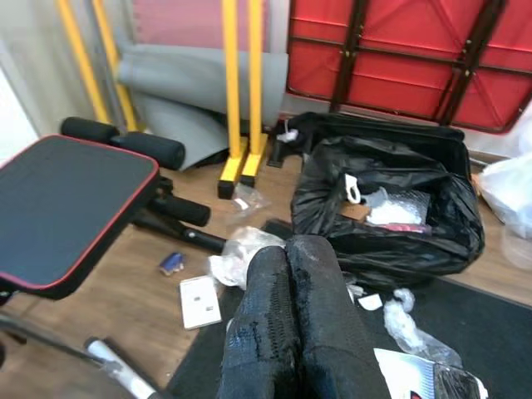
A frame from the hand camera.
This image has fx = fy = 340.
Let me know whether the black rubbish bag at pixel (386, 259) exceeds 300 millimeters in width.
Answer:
Yes.
